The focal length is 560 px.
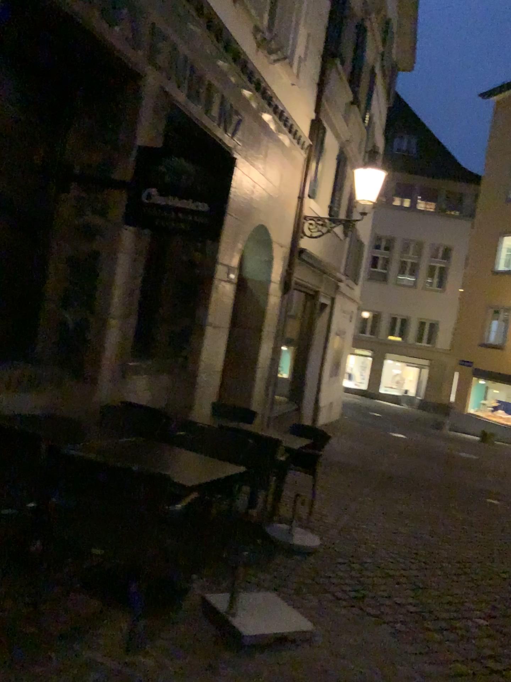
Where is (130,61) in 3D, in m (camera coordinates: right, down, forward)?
(-0.90, -1.96, 4.07)

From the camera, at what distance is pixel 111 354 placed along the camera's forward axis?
14.7 ft

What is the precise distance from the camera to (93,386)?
14.4ft

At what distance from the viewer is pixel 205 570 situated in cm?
344

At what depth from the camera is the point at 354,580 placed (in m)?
3.70

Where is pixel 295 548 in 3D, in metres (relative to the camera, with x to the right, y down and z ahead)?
(0.30, 1.58, 4.15)

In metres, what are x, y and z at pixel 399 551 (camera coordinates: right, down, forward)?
(1.15, 1.73, 4.48)

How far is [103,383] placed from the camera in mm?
4453

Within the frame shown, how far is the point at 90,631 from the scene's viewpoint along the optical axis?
2461 mm

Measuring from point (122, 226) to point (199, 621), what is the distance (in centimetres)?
292

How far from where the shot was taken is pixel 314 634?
2859mm

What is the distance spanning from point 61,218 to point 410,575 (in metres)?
3.71

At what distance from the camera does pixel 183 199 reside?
4.05 metres

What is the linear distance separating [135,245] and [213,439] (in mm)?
1723

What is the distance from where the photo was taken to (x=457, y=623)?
3283 mm

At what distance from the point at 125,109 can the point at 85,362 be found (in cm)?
199
